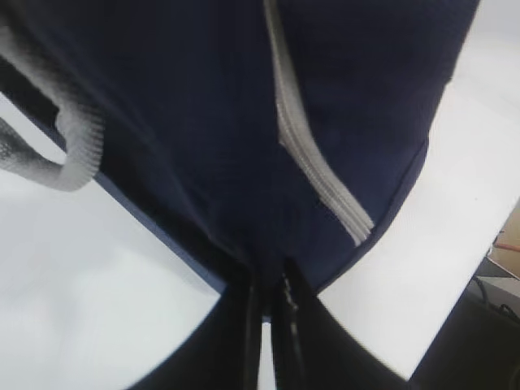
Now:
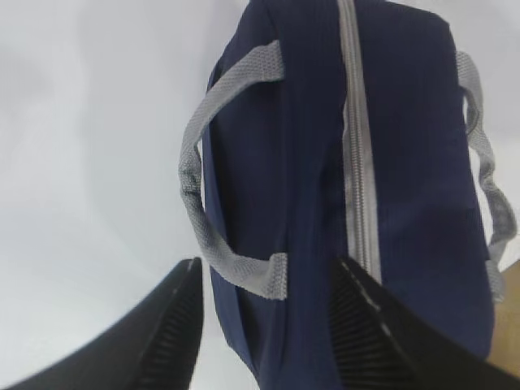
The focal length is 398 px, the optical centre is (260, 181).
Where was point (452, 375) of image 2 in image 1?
on the gripper
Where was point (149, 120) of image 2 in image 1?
out of view
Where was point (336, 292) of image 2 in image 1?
on the gripper
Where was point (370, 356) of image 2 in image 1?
on the gripper
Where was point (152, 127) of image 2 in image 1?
out of view
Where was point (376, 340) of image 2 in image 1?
on the gripper
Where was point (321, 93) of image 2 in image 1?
out of view
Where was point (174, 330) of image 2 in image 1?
on the gripper
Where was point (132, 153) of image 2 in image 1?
out of view
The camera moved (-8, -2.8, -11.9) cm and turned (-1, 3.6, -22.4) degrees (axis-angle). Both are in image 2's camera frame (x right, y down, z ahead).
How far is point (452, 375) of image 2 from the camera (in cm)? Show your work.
Match in image 1: it moves with the camera, so can't triangulate
Depth by eye ≈ 6.4 cm
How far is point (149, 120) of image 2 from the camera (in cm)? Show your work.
Match in image 1: out of view, so can't triangulate
Depth by eye ≈ 27.1 cm
